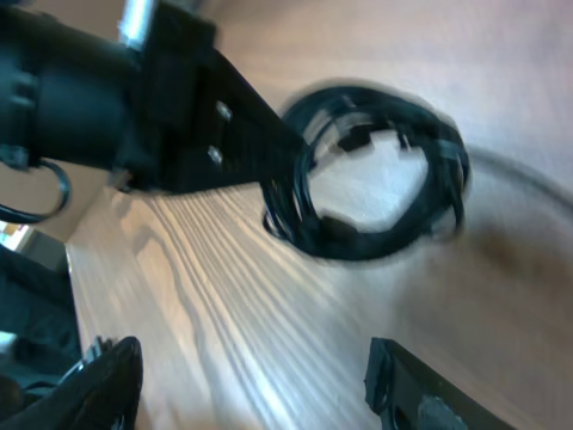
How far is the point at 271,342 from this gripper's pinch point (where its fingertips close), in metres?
0.20

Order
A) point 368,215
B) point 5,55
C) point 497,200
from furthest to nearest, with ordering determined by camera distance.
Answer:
point 368,215 → point 497,200 → point 5,55

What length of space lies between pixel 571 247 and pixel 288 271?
17.5 centimetres

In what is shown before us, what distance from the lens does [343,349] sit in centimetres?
24.0

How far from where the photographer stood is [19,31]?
13.2 cm

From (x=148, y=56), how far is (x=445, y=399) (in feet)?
0.44

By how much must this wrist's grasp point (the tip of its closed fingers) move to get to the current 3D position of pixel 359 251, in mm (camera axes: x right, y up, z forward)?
(39, 18, 81)

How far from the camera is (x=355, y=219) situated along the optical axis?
27.9 cm

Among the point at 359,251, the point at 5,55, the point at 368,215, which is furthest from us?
the point at 368,215

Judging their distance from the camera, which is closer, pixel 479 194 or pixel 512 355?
pixel 512 355

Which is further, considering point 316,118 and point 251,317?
point 251,317

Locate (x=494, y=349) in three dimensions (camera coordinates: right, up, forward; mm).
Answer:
(98, -63, 188)

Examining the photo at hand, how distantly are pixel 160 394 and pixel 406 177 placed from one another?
27.9 cm

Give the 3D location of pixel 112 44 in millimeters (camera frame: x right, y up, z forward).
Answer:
(-70, 69, 151)

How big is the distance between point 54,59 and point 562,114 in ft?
0.81

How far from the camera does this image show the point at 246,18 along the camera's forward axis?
0.59m

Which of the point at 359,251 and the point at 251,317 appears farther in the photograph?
the point at 251,317

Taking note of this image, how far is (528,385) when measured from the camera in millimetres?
174

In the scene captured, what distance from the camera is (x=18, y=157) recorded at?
0.14 m

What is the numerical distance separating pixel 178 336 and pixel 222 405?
0.314 ft

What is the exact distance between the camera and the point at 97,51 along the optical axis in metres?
0.14

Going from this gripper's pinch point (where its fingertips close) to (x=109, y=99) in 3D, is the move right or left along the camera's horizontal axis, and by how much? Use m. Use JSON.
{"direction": "left", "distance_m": 0.061}

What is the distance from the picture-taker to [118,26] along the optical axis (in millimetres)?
671

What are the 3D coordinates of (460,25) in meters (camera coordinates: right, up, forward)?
(0.127, 0.139, 0.291)

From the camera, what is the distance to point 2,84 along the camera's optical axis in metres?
0.13

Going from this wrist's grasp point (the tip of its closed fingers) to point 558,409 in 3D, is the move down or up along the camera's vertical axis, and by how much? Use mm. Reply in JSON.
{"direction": "down", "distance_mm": 45}

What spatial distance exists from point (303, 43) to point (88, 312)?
0.45 metres
